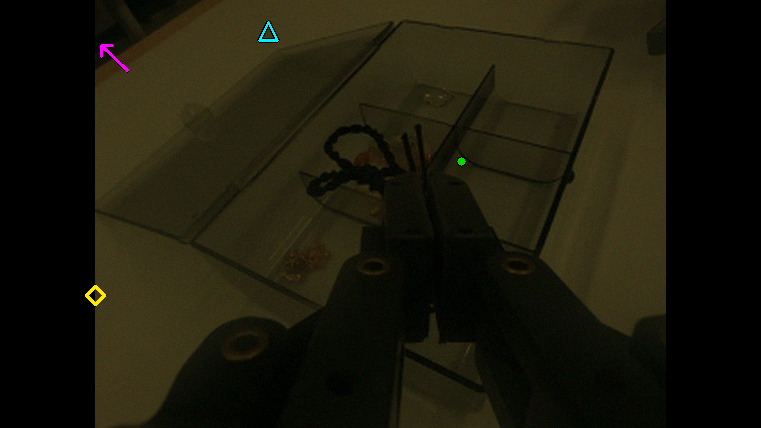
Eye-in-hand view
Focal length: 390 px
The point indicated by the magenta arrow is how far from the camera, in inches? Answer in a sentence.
The range from the camera to the point indicated by the magenta arrow is 63.1 in.
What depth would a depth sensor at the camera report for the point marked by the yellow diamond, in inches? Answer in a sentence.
The picture puts the point marked by the yellow diamond at a depth of 8.0 in.
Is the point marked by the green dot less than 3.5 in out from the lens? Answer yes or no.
no
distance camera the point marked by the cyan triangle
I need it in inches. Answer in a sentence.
The point marked by the cyan triangle lies at roughly 14.1 in from the camera.
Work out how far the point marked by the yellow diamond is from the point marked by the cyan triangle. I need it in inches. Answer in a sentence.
The direct distance between the point marked by the yellow diamond and the point marked by the cyan triangle works out to 10.4 in.
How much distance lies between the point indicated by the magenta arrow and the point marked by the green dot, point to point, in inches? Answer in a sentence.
The Euclidean distance from the point indicated by the magenta arrow to the point marked by the green dot measures 76.0 in.
